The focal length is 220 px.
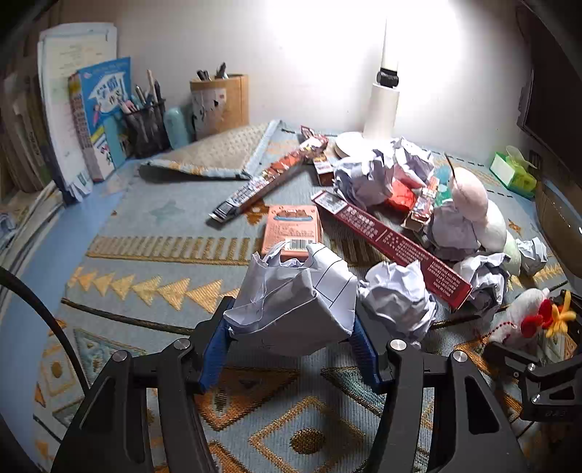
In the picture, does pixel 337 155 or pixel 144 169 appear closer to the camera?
pixel 144 169

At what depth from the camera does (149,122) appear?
304mm

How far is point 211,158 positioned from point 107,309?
0.22 meters

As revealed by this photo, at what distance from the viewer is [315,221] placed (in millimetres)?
177

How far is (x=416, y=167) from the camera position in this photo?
214mm

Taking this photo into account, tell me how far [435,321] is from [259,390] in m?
0.13

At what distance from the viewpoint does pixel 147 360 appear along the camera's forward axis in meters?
0.07

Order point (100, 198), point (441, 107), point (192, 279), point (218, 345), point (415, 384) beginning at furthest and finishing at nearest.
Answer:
1. point (441, 107)
2. point (100, 198)
3. point (192, 279)
4. point (218, 345)
5. point (415, 384)

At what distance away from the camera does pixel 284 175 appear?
0.24m

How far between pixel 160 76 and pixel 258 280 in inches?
17.88

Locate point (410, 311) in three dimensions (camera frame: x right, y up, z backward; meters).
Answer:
(0.062, -0.035, -0.098)

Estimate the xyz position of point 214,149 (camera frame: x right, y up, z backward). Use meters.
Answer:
(-0.101, 0.128, -0.275)

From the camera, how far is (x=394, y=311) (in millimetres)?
101

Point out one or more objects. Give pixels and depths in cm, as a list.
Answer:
- crumpled paper ball (291,309): 8.3 cm
- long dark red box (393,244): 15.1 cm
- patterned mat (146,255): 17.5 cm
- wooden holder (222,102): 27.1 cm
- orange box (291,229): 17.0 cm
- pen holder (146,124): 30.3 cm

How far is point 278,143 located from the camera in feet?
1.13

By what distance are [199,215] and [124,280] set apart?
0.10 metres

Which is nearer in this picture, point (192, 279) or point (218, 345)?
point (218, 345)

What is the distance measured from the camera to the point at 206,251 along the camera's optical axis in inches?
7.07
